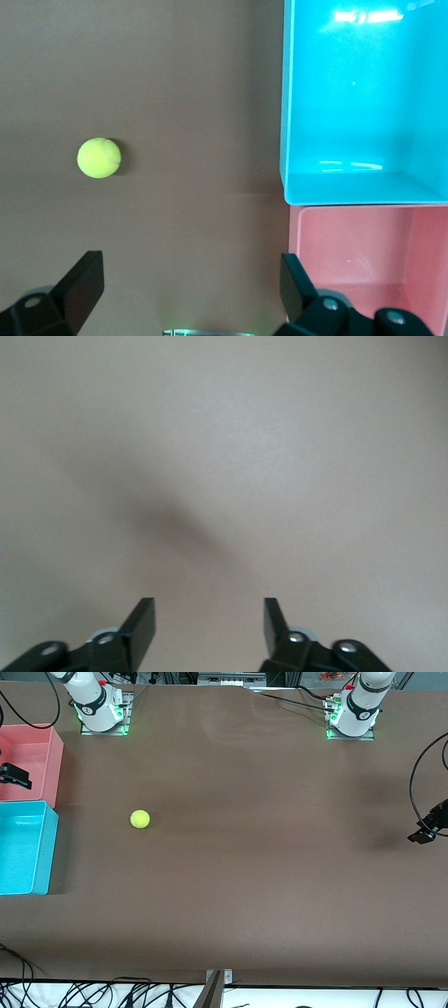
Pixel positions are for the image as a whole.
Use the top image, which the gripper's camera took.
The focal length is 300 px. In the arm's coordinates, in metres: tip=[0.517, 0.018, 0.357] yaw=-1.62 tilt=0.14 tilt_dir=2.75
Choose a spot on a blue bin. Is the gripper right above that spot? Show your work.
Blue bin: pixel (287, 78)
Where the gripper would land: (215, 133)
Gap right in the image ≈ 0.101 m
Gap up in the image ≈ 0.091 m
Image right, in the arm's axes = (cos(yaw), sin(yaw)) = (cos(-1.62), sin(-1.62)) = (-0.049, -0.999)
Image up, in the arm's axes = (-sin(yaw), cos(yaw)) = (0.999, -0.049)
Move = gap right × image right + gap up × image up = 0.101 × (-0.049, -0.999) + 0.091 × (0.999, -0.049) = (0.086, -0.105) m
Target = tip + move = (0.517, 0.018) + (0.086, -0.105) = (0.603, -0.087) m
Length of the move = √(0.086² + (-0.105)²) = 0.136 m
Lined up (within 0.02 m)? 0.136 ≥ 0.02, so no
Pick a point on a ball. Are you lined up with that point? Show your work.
Ball: pixel (99, 157)
Where the gripper would land: (215, 133)
Gap right in the image ≈ -0.184 m
Gap up in the image ≈ -0.029 m
Image right, in the arm's axes = (cos(yaw), sin(yaw)) = (cos(-1.62), sin(-1.62)) = (-0.049, -0.999)
Image up, in the arm's axes = (-sin(yaw), cos(yaw)) = (0.999, -0.049)
Move = gap right × image right + gap up × image up = -0.184 × (-0.049, -0.999) + (-0.029) × (0.999, -0.049) = (-0.020, 0.185) m
Target = tip + move = (0.517, 0.018) + (-0.020, 0.185) = (0.497, 0.203) m
Length of the move = √((-0.020)² + 0.185²) = 0.186 m
Lined up (within 0.02 m)? 0.186 ≥ 0.02, so no
